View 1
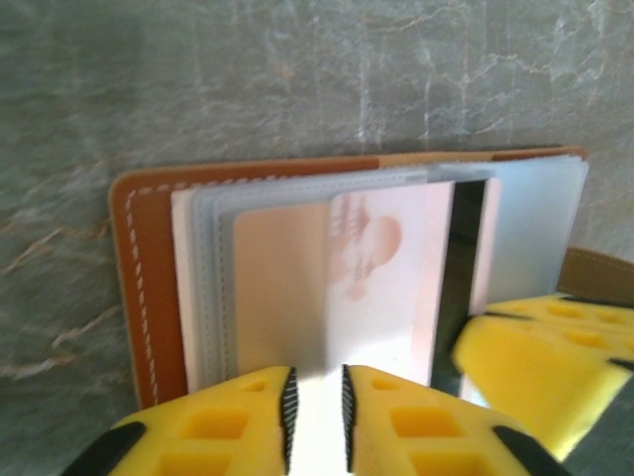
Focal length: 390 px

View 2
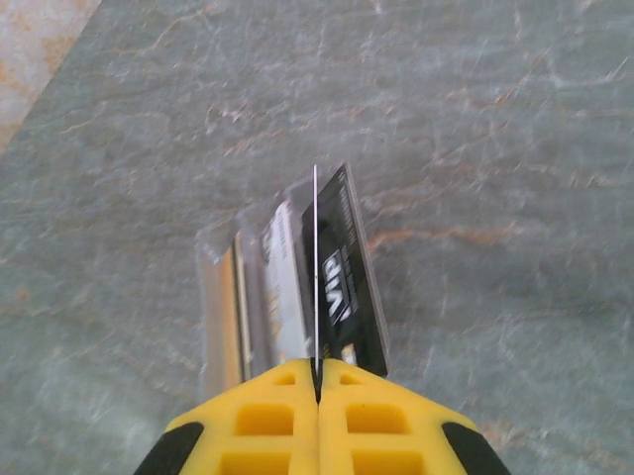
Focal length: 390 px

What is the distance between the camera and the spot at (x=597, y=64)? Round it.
22 centimetres
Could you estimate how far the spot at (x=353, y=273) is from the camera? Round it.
16 centimetres
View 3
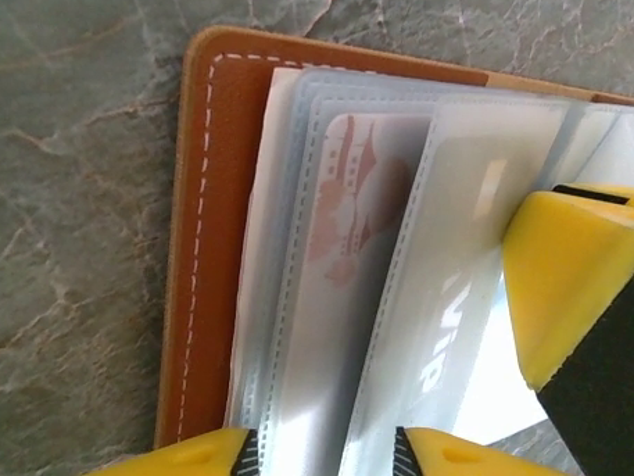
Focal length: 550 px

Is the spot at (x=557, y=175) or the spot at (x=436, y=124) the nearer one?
The spot at (x=436, y=124)
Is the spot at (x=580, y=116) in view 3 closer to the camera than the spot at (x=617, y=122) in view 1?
Yes
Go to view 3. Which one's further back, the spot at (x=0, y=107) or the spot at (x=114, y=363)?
The spot at (x=114, y=363)
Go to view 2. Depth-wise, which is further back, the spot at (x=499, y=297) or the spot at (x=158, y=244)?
The spot at (x=158, y=244)
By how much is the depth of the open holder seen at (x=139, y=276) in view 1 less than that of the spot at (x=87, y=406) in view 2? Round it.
20 centimetres
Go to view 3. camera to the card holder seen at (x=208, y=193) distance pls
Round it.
8 centimetres
